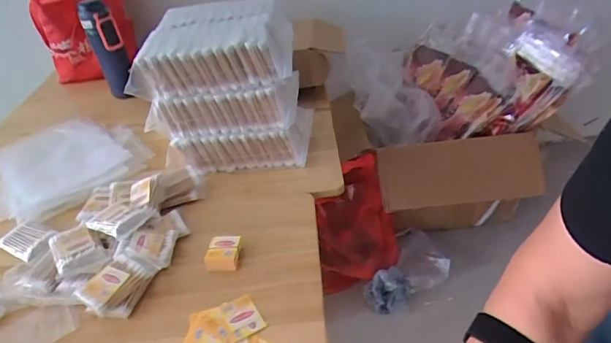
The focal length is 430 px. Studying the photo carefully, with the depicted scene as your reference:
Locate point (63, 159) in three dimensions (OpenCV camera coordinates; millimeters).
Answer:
(-478, -24, 860)

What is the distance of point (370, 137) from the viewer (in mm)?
1345

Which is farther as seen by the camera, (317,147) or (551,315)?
(317,147)

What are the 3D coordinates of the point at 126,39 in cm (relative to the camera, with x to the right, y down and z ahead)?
(-54.4, -40.2, 132.4)

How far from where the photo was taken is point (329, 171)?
721mm

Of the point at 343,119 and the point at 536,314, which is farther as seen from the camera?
the point at 343,119

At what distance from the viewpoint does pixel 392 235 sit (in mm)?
1221

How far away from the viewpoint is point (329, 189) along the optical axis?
0.681m

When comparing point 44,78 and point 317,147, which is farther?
point 44,78

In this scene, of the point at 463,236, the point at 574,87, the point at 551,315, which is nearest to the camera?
the point at 551,315

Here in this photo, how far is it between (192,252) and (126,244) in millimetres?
87

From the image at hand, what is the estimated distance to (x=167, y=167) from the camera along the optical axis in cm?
74.3

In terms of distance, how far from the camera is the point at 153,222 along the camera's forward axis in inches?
24.57

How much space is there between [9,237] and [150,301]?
0.905 feet

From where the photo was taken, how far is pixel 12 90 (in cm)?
127.6

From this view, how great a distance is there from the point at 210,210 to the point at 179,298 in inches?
6.15

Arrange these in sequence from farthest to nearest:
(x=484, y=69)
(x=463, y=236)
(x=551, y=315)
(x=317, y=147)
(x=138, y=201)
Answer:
(x=463, y=236), (x=484, y=69), (x=317, y=147), (x=138, y=201), (x=551, y=315)

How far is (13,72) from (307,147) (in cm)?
98.7

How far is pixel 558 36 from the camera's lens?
1.012 meters

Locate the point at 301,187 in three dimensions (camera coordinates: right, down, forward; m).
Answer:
(-0.006, 0.026, 0.691)

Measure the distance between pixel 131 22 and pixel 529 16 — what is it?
1.079m

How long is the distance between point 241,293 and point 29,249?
1.093 feet

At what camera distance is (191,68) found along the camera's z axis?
643 millimetres
